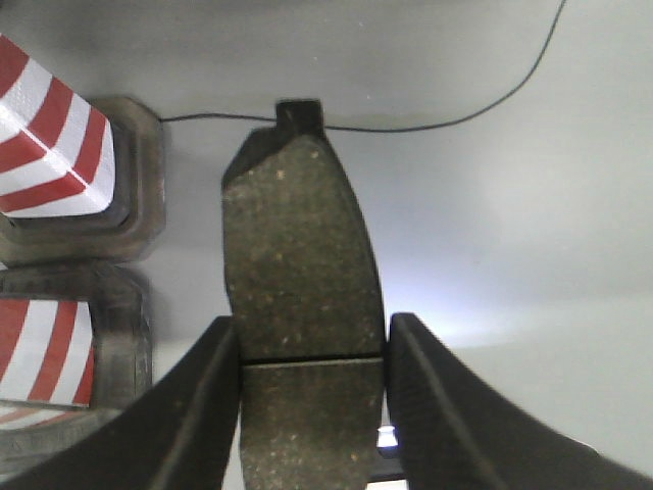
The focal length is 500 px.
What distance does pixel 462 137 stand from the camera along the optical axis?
104.0cm

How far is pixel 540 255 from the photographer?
1.071 meters

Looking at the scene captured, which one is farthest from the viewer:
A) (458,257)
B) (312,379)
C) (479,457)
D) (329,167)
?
(458,257)

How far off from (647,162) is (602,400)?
0.472 meters

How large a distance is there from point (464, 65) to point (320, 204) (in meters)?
1.034

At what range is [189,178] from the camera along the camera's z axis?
1.352 metres

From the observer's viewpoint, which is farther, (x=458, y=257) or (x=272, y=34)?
(x=272, y=34)

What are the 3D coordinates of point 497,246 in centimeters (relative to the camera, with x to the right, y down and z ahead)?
(38.5, 5.1, 106.6)

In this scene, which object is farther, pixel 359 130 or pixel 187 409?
pixel 359 130

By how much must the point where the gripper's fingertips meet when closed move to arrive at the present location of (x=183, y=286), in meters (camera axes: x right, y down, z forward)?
(-0.296, 0.113, 1.013)

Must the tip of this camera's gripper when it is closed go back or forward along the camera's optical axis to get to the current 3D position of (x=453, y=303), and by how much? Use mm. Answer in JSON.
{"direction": "forward", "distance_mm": 932}

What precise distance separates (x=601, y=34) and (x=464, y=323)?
0.717 m

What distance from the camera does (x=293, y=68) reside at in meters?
1.417

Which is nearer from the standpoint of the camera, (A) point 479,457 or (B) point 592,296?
(A) point 479,457

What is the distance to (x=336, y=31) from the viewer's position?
1.015 m

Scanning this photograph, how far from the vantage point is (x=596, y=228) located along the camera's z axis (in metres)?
1.088

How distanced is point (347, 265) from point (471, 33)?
120.1cm

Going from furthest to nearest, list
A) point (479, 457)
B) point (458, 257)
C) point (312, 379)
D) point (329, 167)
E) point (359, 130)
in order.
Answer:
point (359, 130)
point (458, 257)
point (329, 167)
point (312, 379)
point (479, 457)

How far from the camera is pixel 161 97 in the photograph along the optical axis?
4.589ft

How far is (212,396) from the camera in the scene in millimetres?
88

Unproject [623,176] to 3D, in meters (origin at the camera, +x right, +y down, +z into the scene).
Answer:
(0.663, -0.100, 1.089)

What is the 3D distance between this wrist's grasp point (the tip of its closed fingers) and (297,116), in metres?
0.091

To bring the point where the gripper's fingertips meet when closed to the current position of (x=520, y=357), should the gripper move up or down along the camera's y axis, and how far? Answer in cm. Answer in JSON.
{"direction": "down", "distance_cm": 24.1}

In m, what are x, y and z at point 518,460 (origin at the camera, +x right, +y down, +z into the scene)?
(0.026, 0.030, 0.064)

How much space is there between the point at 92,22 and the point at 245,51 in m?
0.425

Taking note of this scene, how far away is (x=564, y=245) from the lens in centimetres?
107.5

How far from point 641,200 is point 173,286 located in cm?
103.4
